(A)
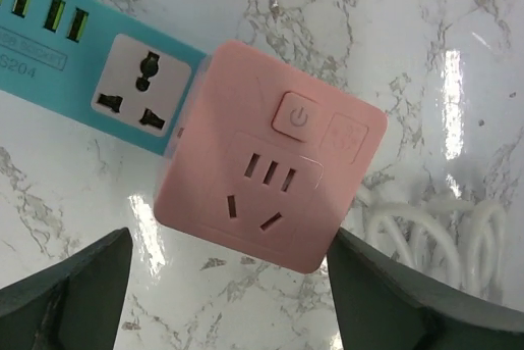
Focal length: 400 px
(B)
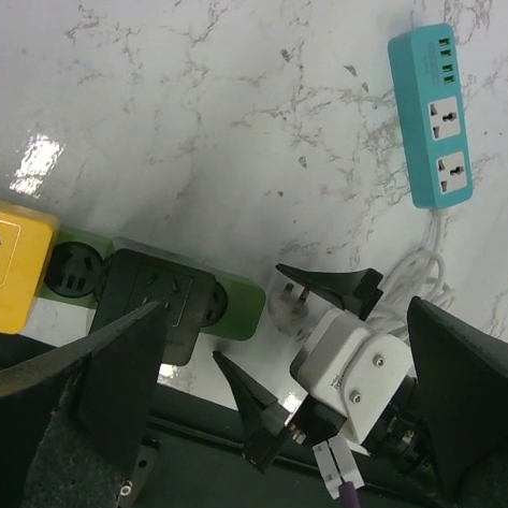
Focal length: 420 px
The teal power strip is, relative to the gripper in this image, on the right.
